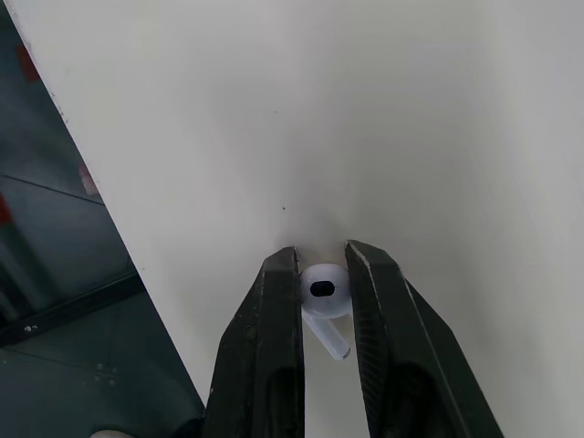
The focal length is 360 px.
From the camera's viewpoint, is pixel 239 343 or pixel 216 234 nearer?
pixel 239 343

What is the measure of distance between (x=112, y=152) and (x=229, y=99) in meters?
0.038

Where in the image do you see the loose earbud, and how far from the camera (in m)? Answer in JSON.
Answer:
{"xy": [324, 290], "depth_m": 0.096}

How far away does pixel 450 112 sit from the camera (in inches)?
3.90

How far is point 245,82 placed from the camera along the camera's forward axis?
96 mm

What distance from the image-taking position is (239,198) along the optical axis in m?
0.103

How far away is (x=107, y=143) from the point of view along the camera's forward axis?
10.2cm

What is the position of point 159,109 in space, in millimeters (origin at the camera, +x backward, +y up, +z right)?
(-99, 31, -38)

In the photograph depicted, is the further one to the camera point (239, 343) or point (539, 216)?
point (539, 216)

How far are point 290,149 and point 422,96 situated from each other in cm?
3.9

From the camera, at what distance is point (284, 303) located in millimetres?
71

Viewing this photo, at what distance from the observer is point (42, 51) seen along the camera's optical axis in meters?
0.098

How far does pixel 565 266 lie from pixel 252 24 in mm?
118

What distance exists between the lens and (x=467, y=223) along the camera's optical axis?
4.19 inches

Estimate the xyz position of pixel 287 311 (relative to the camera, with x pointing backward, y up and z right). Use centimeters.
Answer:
(-6.9, -1.8, -0.1)

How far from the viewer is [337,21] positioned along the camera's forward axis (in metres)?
0.093

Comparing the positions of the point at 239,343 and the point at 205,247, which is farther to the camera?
the point at 205,247

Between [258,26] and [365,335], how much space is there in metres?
0.081
